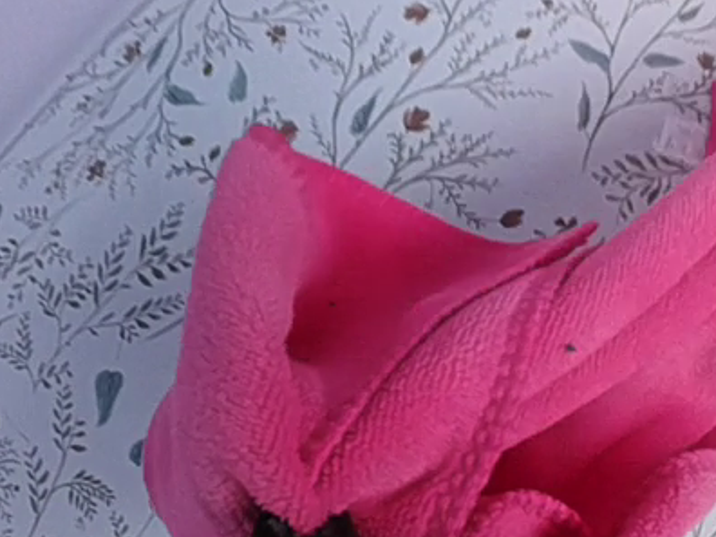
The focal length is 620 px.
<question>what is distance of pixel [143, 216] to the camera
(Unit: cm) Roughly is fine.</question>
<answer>34 cm</answer>
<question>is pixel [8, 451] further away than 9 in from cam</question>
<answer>yep</answer>
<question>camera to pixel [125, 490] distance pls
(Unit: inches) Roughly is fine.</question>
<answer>11 in</answer>
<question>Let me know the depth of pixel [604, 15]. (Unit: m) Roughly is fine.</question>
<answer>0.31 m</answer>
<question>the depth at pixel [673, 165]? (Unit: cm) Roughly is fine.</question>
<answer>27 cm</answer>
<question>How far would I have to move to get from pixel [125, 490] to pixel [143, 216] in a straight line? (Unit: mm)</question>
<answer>155 mm</answer>
